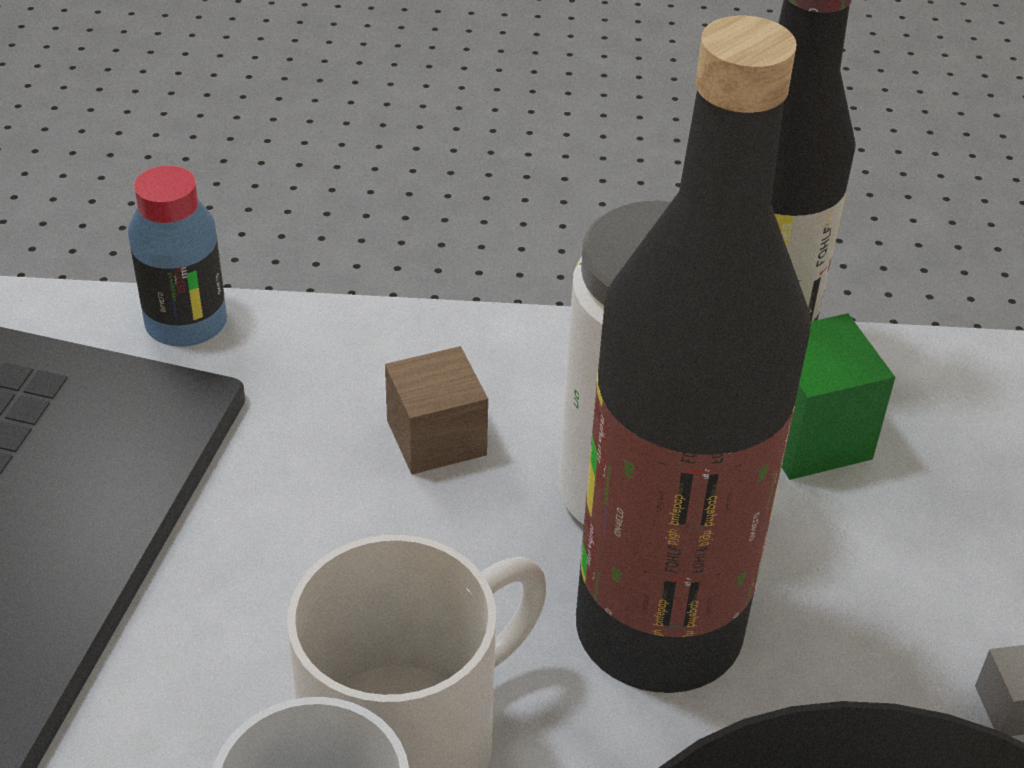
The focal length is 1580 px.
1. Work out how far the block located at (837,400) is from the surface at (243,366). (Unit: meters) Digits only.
0.304
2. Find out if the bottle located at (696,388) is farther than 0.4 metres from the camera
Yep
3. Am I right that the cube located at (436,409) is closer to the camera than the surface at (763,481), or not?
Nope
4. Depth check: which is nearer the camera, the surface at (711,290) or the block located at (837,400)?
surface at (711,290)
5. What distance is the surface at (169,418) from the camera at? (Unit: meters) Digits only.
0.776
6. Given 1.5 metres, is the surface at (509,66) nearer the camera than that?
Nope
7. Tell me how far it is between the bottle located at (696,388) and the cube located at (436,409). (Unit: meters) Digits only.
0.217
